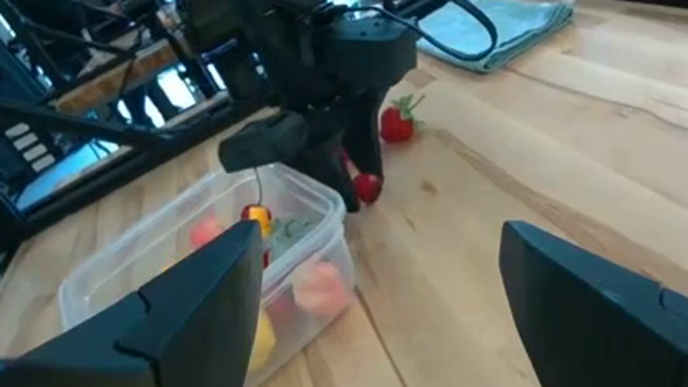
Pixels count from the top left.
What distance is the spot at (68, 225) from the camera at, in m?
Approx. 0.687 metres.
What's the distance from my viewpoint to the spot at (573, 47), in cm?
Approx. 48.3 centimetres.
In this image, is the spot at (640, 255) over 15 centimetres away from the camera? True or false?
True.
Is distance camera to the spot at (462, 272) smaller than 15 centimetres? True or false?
False.
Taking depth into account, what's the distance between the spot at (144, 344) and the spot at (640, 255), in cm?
Approx. 27.7 centimetres.
